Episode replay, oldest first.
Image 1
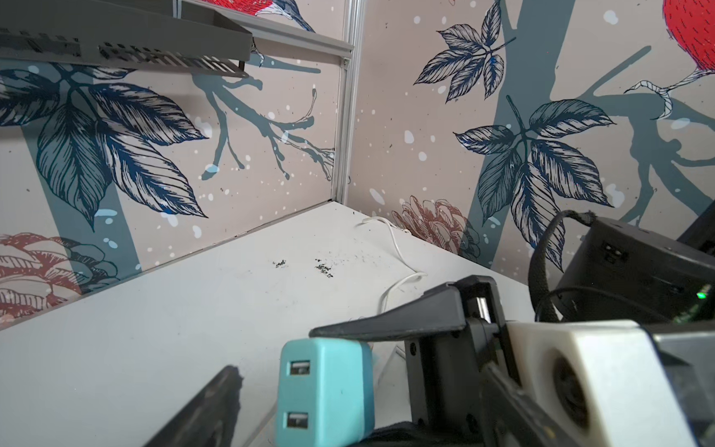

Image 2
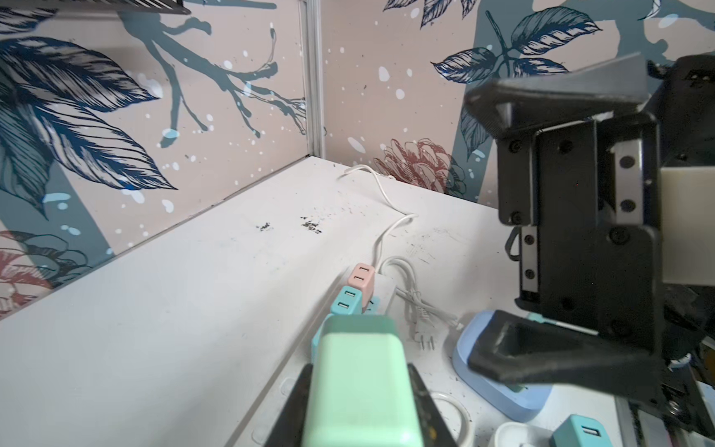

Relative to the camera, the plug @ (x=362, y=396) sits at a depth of 0.065 m.
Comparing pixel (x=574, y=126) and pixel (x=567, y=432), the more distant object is pixel (x=567, y=432).
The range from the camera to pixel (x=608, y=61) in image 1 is 0.473 m.
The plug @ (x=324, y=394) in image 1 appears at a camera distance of 0.116 m.
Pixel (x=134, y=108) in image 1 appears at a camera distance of 0.465 m.
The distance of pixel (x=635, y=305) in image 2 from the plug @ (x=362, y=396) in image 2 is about 0.138 m.
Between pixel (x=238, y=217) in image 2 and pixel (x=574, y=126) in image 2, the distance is 0.568 m.
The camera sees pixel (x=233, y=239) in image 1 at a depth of 0.691 m.
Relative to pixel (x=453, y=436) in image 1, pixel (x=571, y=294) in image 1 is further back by 0.034 m.
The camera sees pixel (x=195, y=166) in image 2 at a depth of 0.596 m.
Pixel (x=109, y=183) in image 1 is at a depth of 0.470 m.
